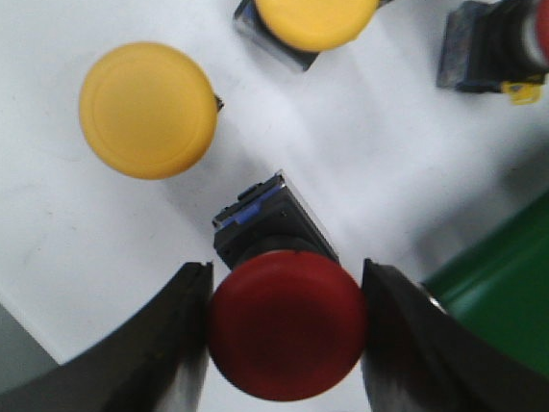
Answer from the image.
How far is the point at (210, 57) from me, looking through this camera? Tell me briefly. 20.5 cm from the camera.
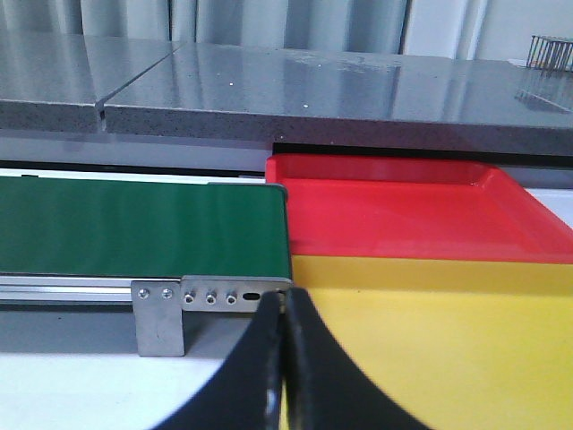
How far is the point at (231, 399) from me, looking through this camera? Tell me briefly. 6.9 cm from the camera.
